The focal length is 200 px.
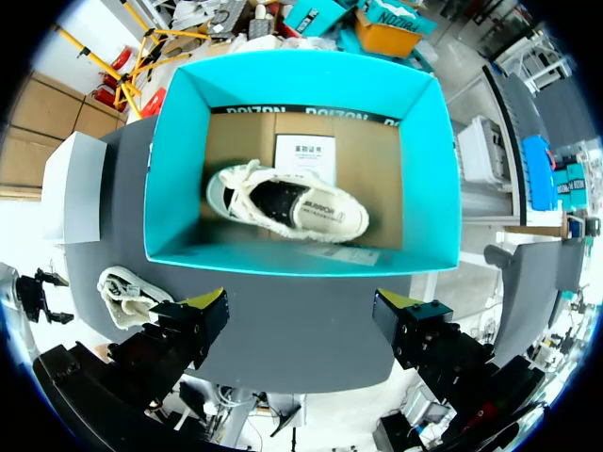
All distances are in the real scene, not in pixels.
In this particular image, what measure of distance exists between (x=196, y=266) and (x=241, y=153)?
23.3 centimetres

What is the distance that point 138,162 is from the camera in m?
0.343

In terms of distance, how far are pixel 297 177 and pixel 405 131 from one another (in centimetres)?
24.2

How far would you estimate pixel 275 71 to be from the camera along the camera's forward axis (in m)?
0.230

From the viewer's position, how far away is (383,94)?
10.24 inches

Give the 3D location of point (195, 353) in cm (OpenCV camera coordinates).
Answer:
(-4.5, 5.5, 6.2)

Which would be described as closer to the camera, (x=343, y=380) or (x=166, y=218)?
(x=166, y=218)

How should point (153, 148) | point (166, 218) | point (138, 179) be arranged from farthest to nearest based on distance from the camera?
point (138, 179), point (166, 218), point (153, 148)

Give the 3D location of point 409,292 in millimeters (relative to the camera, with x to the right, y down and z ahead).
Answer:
(221, 143, 353)

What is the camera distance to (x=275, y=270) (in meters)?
0.189

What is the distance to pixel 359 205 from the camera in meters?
0.293

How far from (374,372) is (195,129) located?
25.17 inches

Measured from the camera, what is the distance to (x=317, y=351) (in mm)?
353

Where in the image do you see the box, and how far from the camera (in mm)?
(171, 169), 236 mm

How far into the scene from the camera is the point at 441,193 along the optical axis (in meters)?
0.232

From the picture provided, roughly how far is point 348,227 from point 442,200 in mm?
153

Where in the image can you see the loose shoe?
[128,292]

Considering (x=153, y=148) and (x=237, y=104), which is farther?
(x=237, y=104)

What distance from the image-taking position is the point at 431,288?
1.391ft
